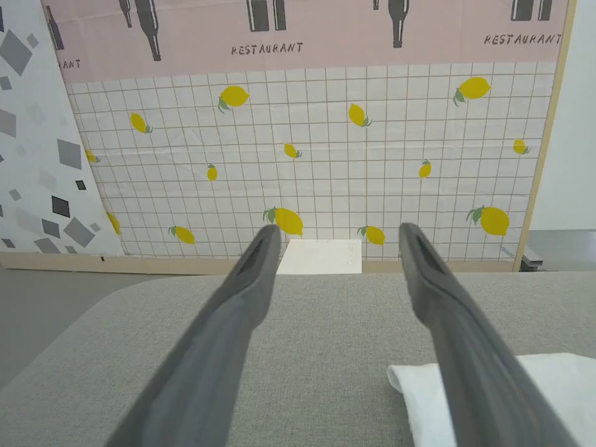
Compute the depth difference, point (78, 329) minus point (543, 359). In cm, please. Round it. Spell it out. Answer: Thirteen centimetres
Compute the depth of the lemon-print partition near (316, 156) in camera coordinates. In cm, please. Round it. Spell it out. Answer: Eighty-four centimetres
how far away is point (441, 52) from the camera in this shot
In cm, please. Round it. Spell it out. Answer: Sixty-eight centimetres
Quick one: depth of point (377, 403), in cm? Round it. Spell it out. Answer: Twenty-three centimetres
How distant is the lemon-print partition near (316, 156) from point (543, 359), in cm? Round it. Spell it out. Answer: Sixty-nine centimetres
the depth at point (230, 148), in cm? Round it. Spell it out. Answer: Eighty-seven centimetres
